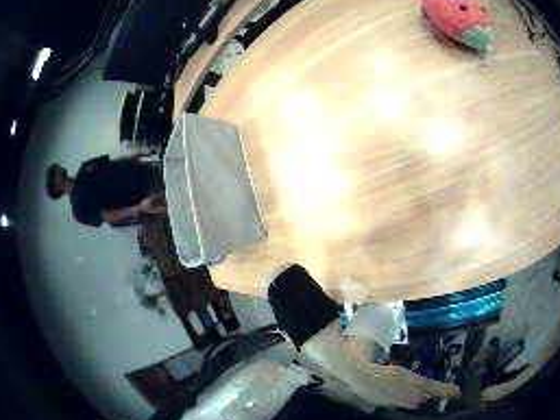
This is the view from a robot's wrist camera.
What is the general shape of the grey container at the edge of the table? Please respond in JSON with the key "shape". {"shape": "rectangular"}
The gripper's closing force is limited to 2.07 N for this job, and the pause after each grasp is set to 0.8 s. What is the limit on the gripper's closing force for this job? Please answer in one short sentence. The gripper's closing force is limited to 2.07 N.
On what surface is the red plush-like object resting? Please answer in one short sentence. The red object is resting on the wooden table.
distance camera the surface at <197, 188>
Give it in centimeters. Round it. Return JSON. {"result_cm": 31}
Depth to the grey rectangular container at <214, 188>, please. Give it in centimeters. Round it. Return JSON. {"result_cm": 33}
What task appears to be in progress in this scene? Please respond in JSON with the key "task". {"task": "tabletop manipulation, possibly placing the red object into the bin"}
